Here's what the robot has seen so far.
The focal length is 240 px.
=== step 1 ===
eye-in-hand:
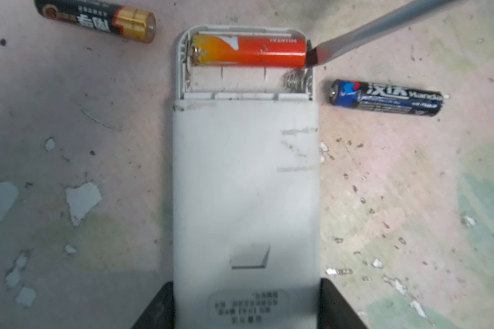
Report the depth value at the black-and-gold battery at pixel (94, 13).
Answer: Roughly 9.1 centimetres from the viewpoint.
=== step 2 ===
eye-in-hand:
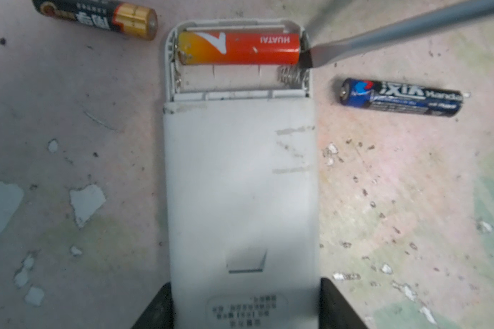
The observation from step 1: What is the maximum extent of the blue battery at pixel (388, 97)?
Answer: Estimated 4.5 centimetres.
